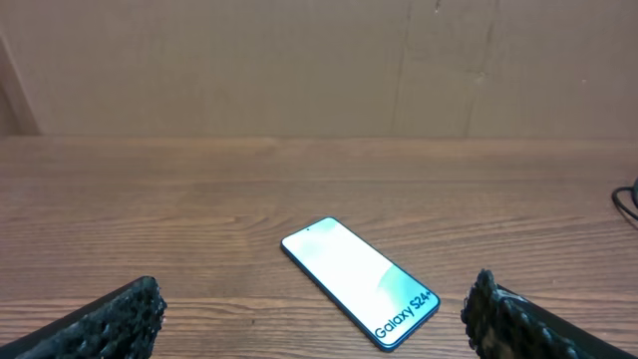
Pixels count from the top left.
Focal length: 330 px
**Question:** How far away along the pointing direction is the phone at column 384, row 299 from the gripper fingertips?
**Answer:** 140 mm

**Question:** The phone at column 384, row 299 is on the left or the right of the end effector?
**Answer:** right

